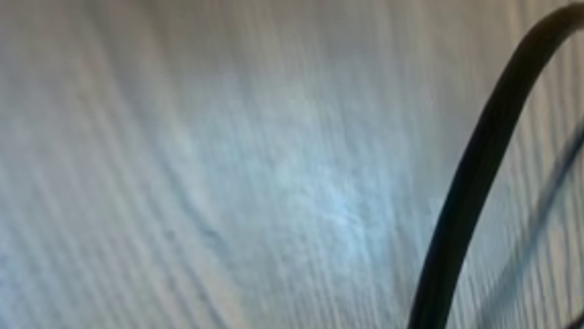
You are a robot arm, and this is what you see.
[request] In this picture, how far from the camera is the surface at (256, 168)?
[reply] 0.259 m.
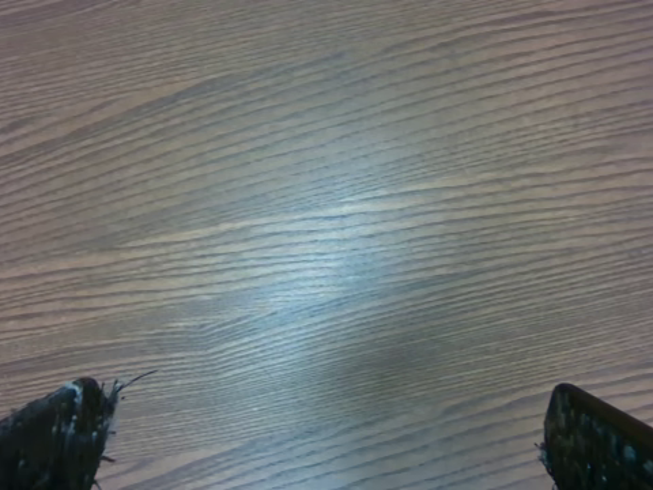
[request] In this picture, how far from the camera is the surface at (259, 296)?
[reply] 0.338 m.
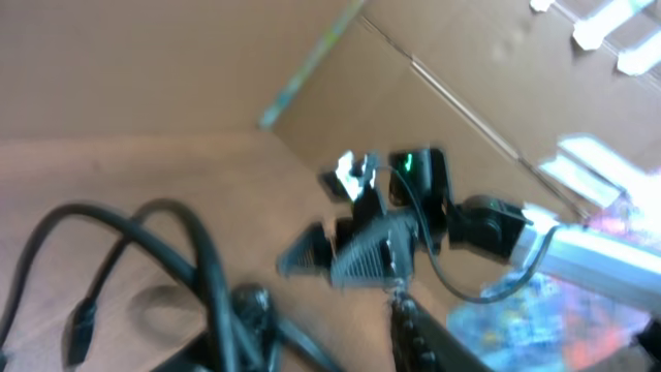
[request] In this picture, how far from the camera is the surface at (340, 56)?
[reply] 0.981 m.
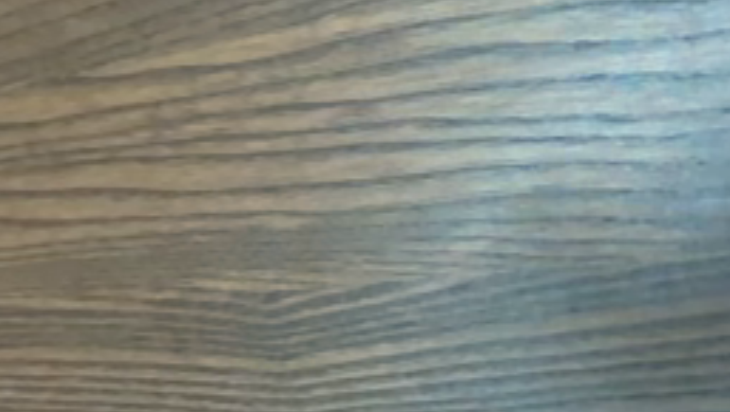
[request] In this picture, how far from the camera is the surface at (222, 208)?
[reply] 0.268 m.
